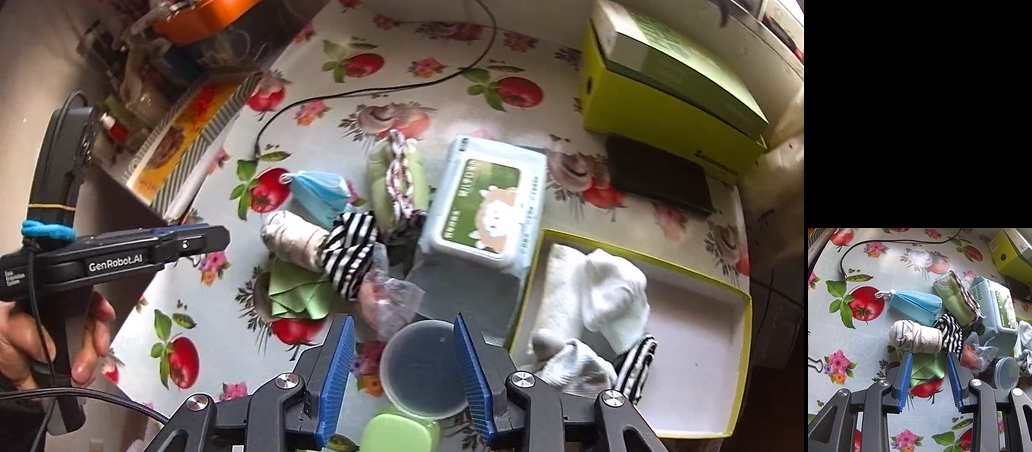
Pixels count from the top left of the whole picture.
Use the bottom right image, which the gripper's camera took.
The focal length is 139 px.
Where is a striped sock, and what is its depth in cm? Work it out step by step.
Position in the image: (951, 335)
Edges: (942, 315), (960, 357)
Apparent span = sqrt((960 - 942)**2 + (357 - 315)**2) = 46 px
Real span ~ 8.1 cm
Depth = focal length * real span / apparent span = 139 * 8.1 / 46 = 24.5 cm
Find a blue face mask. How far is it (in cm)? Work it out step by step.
Position in the image: (915, 304)
Edges: (883, 291), (938, 313)
Apparent span = sqrt((938 - 883)**2 + (313 - 291)**2) = 59 px
Real span ~ 10.7 cm
Depth = focal length * real span / apparent span = 139 * 10.7 / 59 = 25.2 cm
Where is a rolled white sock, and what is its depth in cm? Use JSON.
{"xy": [915, 336], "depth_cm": 19.6}
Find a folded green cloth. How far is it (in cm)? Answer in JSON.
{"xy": [926, 368], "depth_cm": 22.0}
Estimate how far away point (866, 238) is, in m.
0.26
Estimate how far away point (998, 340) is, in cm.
24.3
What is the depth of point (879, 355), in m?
0.21
